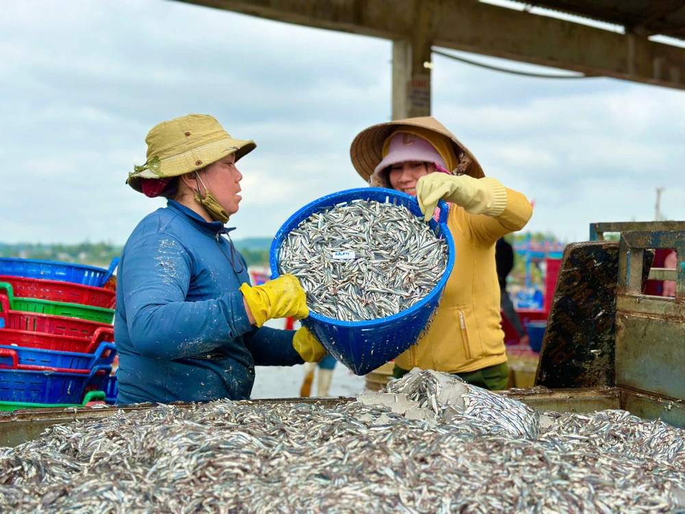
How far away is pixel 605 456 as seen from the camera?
6.18ft

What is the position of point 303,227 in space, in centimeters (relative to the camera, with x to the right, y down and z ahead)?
(-17, -13, 276)

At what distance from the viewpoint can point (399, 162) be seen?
10.2ft

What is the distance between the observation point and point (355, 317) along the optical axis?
2.43m

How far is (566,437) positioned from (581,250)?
1017mm

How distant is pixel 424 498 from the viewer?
155 cm

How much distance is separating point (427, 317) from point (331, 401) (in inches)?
20.5

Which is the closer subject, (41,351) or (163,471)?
(163,471)

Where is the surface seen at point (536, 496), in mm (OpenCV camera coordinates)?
(477, 590, 1570)

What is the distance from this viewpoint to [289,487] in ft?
5.30

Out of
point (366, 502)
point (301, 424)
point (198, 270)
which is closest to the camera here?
point (366, 502)

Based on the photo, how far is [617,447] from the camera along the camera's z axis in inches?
87.4

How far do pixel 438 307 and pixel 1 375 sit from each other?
218 cm

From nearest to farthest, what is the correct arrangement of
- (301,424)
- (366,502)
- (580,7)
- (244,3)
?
(366,502), (301,424), (244,3), (580,7)

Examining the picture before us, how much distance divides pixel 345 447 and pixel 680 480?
961 mm

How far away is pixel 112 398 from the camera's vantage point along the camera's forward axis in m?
3.62

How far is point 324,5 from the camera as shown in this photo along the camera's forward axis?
19.1 ft

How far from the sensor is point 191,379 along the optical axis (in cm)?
260

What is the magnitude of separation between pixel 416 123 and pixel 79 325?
79.7 inches

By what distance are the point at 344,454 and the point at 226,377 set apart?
1.07m

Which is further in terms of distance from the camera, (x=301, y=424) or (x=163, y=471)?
(x=301, y=424)

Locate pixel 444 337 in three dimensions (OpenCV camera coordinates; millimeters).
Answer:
(477, 377, 2988)
